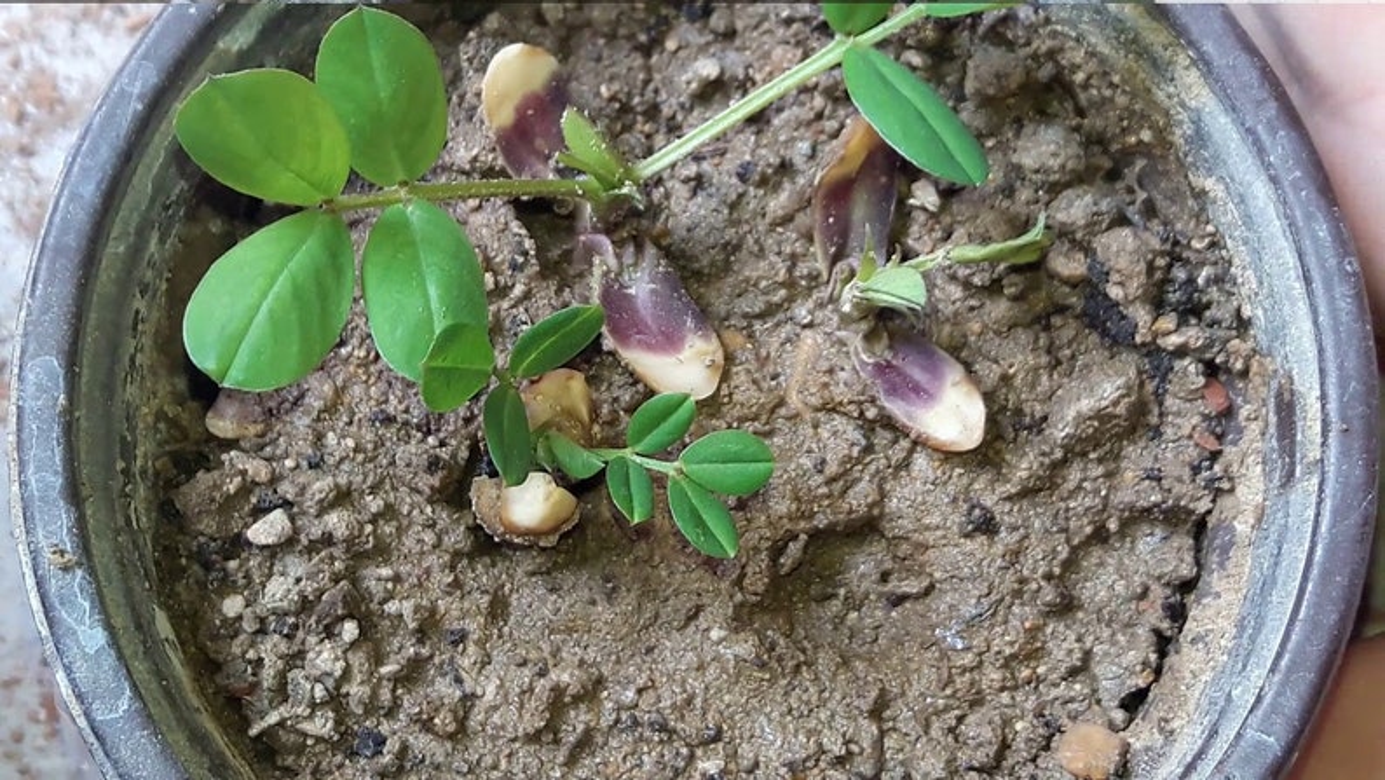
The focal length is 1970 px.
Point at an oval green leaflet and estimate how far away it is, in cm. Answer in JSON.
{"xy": [417, 281], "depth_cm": 22.4}
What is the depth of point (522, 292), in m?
0.254
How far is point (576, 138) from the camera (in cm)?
24.3
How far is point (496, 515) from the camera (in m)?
0.248
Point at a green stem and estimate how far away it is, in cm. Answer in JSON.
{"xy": [459, 192], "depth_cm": 23.0}
